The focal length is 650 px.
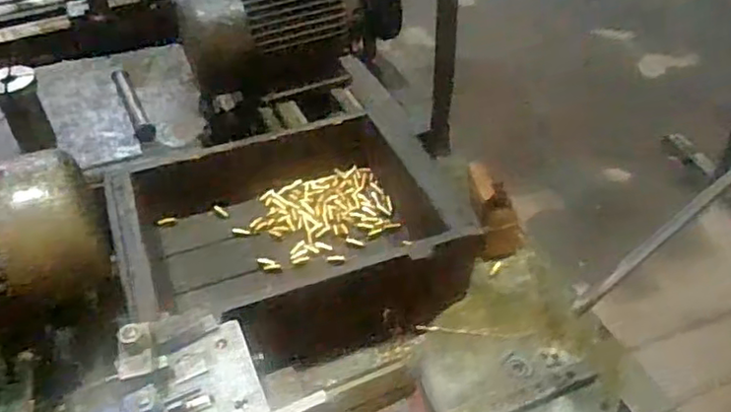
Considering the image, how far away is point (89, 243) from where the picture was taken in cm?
70.8

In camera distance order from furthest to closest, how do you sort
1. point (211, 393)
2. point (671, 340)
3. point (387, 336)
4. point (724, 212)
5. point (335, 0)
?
point (724, 212), point (671, 340), point (335, 0), point (387, 336), point (211, 393)

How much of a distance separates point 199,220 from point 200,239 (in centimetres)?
3.8

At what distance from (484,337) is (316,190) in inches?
16.14

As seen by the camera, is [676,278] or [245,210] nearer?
[245,210]

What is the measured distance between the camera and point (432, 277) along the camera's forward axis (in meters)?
0.802

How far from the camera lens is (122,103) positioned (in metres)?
1.036

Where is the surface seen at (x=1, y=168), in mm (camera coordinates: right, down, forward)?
(-382, -40, 680)

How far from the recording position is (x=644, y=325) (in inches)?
71.40

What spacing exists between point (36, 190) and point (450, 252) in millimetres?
471

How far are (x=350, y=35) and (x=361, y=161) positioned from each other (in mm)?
203

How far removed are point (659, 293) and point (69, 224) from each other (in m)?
1.643

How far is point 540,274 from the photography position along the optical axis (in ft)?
3.028

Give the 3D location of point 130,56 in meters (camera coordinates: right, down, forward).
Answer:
(-0.415, -0.264, 1.145)

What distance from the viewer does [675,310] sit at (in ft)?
6.010

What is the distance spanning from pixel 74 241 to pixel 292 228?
0.313 metres

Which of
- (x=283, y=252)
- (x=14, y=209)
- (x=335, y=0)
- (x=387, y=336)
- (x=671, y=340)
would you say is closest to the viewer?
(x=14, y=209)

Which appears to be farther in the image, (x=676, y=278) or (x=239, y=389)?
(x=676, y=278)

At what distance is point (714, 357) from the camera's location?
1.837 m

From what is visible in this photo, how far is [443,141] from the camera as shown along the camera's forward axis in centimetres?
107.5

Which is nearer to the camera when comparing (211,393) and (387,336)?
(211,393)

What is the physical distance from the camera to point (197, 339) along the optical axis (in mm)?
601

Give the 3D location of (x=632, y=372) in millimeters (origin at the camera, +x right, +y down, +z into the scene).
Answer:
(329, 204, 796)
